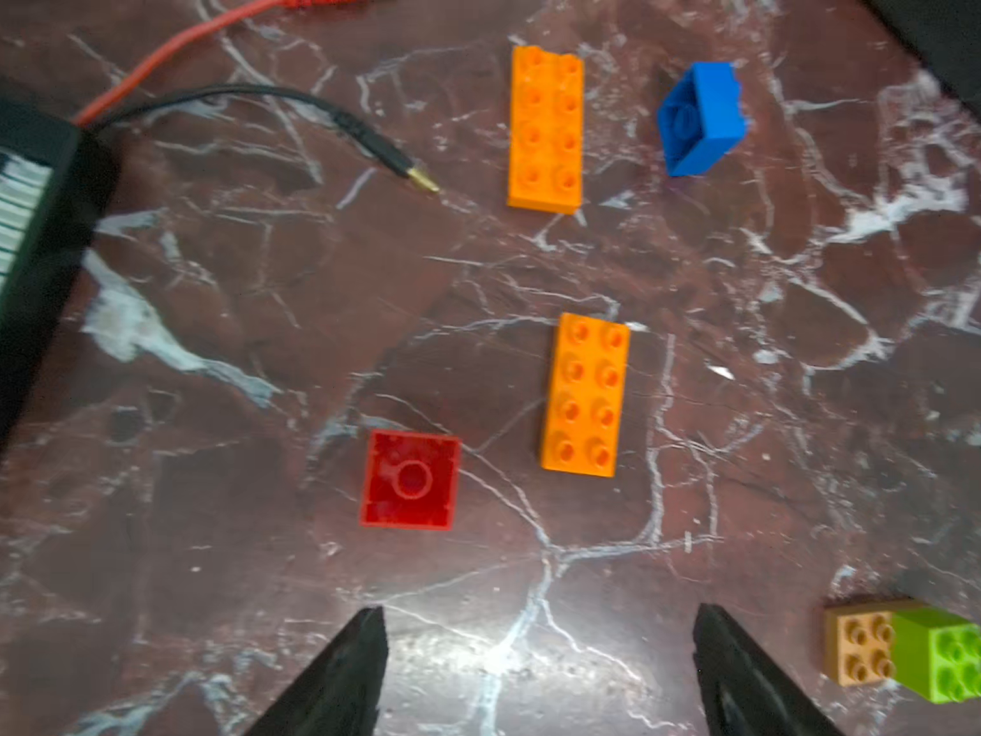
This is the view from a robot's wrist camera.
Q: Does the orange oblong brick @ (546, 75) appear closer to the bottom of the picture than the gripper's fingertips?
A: Nope.
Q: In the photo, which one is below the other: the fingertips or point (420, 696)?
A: Point (420, 696) appears below the fingertips in the photo.
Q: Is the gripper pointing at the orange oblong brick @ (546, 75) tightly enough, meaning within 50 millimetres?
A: Nope.
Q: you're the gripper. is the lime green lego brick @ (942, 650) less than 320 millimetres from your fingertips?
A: Yep.
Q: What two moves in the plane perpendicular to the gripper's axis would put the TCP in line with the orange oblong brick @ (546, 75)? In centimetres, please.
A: The alignment correction needed for the orange oblong brick @ (546, 75) in the end effector's frame is 0.4 centimetres right and 11.6 centimetres up.
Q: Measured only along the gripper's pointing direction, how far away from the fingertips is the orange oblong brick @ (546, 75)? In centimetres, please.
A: The forward offset of the orange oblong brick @ (546, 75) from the gripper's fingertips along the approach axis is 16.3 centimetres.
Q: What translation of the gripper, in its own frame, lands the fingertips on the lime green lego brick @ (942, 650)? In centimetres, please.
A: The hand-frame displacement from the fingertips to the lime green lego brick @ (942, 650) is 19.1 centimetres right, 10.8 centimetres down and 6.4 centimetres forward.
